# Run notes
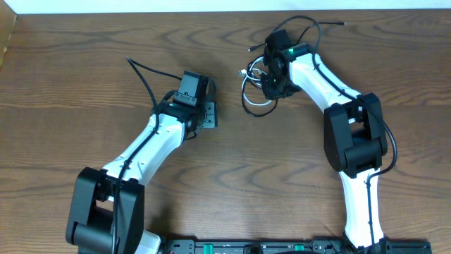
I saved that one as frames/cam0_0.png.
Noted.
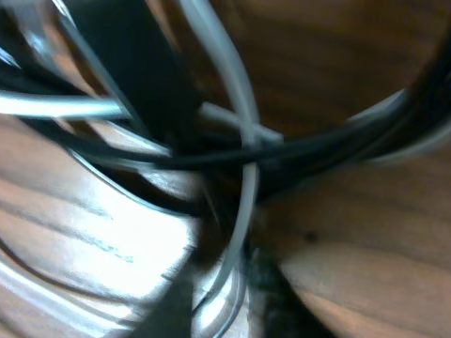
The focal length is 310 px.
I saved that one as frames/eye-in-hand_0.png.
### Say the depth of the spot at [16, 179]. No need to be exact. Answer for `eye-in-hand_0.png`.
approximately 9 centimeters

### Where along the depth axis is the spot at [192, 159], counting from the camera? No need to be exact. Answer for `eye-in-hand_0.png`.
approximately 8 centimeters

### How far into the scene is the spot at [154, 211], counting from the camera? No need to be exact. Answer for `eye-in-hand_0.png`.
approximately 9 centimeters

